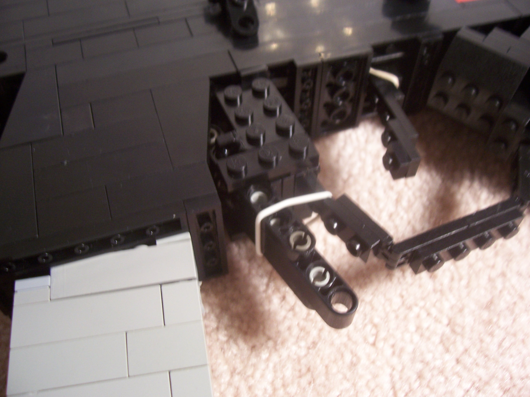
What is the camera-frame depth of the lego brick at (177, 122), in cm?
13.6
